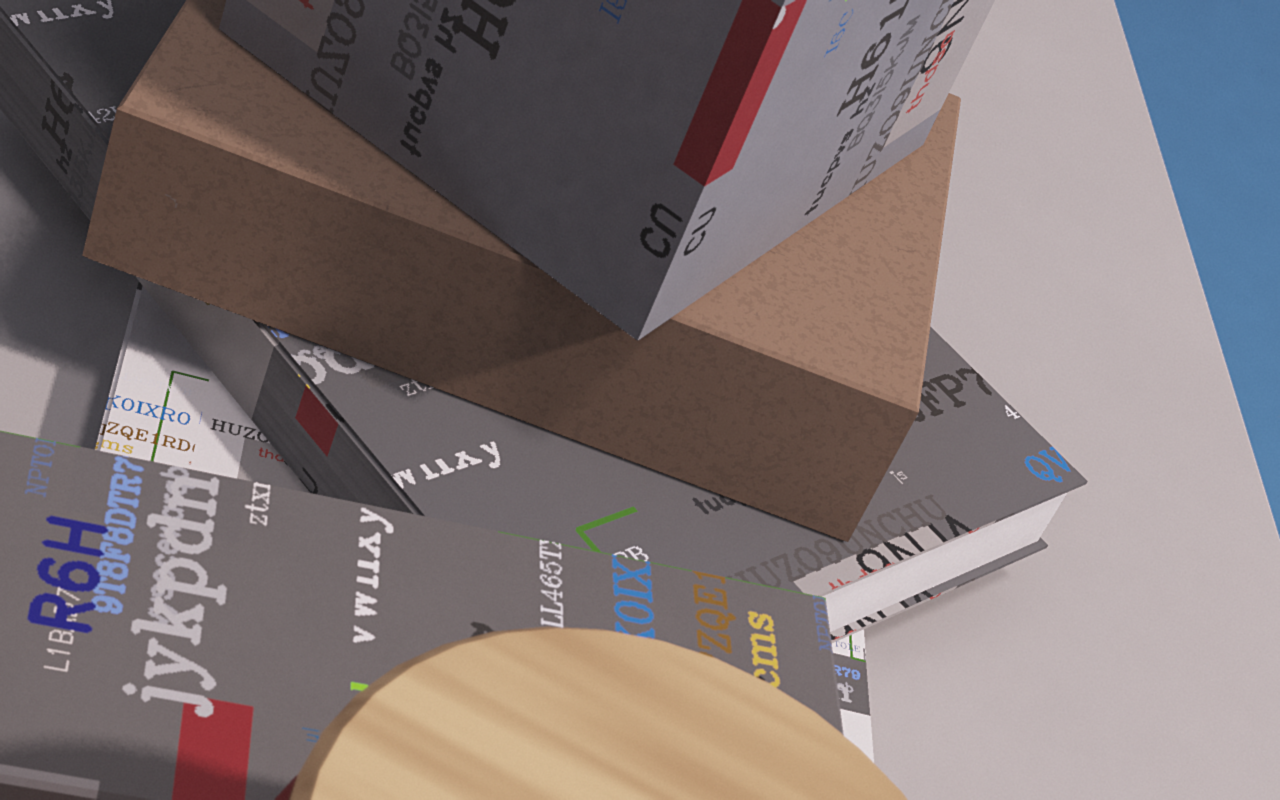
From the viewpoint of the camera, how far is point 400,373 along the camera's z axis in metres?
0.483

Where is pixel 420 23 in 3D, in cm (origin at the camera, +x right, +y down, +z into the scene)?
(-4.0, -6.8, 45.1)

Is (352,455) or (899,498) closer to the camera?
(352,455)

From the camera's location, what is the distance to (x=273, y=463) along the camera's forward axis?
486 millimetres

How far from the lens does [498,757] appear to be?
0.895 feet

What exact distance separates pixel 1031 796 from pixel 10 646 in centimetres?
24.2

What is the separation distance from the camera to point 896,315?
486mm

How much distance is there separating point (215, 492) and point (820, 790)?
0.121m

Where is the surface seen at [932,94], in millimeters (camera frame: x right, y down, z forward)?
(60, -63, 514)

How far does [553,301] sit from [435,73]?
0.156 feet

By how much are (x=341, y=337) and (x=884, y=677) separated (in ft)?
0.439

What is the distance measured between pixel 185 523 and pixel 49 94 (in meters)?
0.187

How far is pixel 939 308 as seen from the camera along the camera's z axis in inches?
24.42

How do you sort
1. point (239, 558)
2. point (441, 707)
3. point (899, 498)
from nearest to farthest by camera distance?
point (441, 707) → point (239, 558) → point (899, 498)

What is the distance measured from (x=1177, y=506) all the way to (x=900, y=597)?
0.110 meters

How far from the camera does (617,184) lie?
0.441 metres

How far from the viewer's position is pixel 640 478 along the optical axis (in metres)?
0.485

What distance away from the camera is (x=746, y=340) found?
18.30 inches

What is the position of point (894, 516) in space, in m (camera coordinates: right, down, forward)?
(0.051, 0.023, 0.501)

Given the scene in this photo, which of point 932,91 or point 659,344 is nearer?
point 659,344

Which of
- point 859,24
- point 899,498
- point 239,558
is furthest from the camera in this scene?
point 899,498

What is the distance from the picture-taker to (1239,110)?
2065 millimetres
